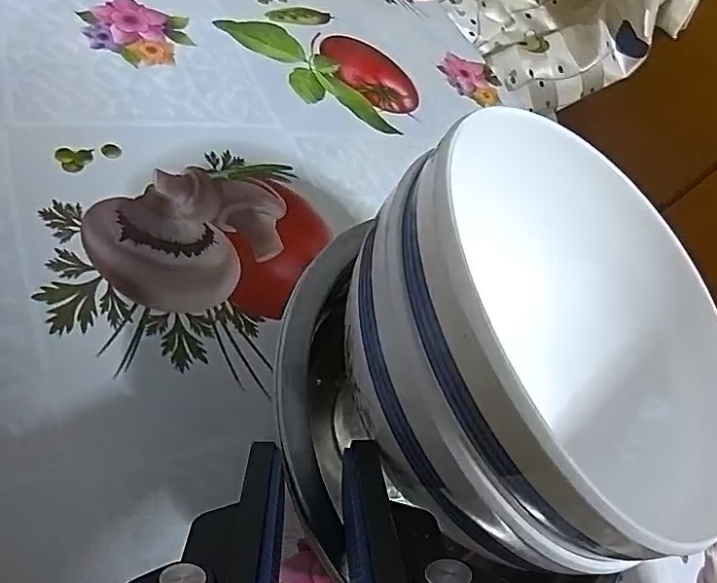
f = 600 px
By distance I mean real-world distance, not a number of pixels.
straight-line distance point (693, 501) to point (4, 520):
6.7 in.
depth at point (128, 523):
5.7 in.
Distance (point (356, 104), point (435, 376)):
9.5 in.
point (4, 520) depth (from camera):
5.0 in.
